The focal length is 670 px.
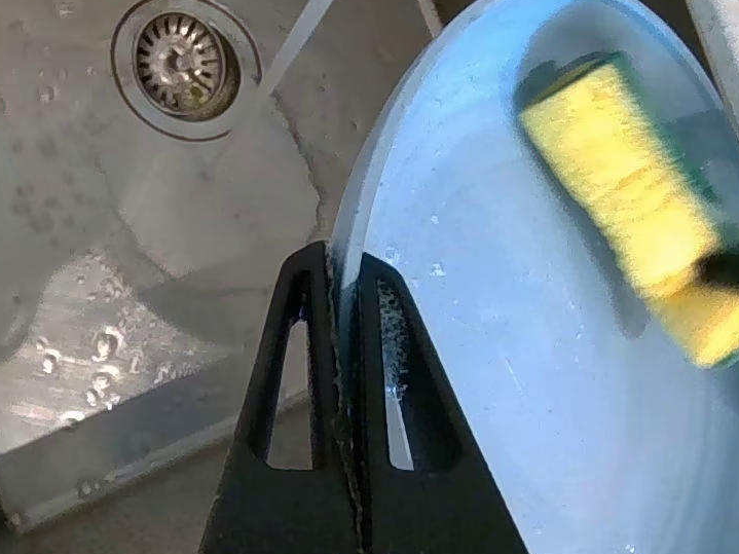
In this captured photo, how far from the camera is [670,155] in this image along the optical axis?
21.4 centimetres

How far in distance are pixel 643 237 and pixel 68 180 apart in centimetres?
36.4

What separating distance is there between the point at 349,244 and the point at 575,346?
0.350 feet

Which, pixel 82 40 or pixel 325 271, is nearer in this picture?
pixel 325 271

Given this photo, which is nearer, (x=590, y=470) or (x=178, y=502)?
(x=590, y=470)

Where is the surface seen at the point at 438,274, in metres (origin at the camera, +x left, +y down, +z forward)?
(-0.017, 0.000, 0.174)

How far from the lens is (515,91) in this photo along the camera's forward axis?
193 mm

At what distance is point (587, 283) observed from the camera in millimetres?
212

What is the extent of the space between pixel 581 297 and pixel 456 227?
5.4 cm

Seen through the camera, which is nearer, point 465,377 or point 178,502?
point 465,377

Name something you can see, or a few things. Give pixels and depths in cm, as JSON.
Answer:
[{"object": "plate", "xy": [533, 381], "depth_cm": 19.5}, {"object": "drain strainer", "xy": [183, 64], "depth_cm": 49.2}]

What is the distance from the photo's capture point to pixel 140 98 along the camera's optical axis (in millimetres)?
470

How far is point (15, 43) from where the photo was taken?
42.8 centimetres

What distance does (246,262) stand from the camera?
488mm

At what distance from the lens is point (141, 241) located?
1.474ft

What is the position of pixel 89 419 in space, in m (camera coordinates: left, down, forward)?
(0.181, 0.092, 0.409)

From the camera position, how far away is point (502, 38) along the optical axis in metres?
0.176

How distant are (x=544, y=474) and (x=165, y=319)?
1.042ft
